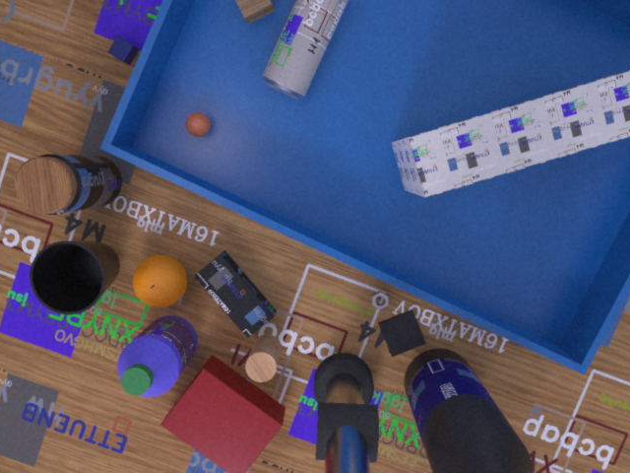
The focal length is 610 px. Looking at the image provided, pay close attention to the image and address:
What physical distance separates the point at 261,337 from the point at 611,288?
1.381 feet

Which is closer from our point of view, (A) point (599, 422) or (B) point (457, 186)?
(B) point (457, 186)

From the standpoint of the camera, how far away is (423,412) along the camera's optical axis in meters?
0.638

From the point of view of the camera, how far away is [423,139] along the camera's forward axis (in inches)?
22.71

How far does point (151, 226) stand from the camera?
0.762 meters

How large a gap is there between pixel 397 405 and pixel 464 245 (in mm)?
221

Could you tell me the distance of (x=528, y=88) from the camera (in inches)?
28.67

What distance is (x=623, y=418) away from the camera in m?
0.777

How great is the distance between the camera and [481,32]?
0.722 meters

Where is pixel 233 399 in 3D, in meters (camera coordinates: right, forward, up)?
(-0.096, 0.729, -0.193)

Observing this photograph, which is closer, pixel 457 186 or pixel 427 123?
pixel 457 186

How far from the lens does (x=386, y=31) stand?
72.4 cm

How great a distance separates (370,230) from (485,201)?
0.476 feet

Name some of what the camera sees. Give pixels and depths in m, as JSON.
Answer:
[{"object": "block", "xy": [123, 50], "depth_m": 0.715}, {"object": "box", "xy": [526, 134], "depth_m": 0.574}, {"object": "cylinder", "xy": [264, 358], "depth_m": 0.702}]

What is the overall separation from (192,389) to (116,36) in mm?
419

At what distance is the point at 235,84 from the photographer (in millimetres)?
736

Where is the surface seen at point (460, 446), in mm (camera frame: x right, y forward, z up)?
(127, 534, -184)
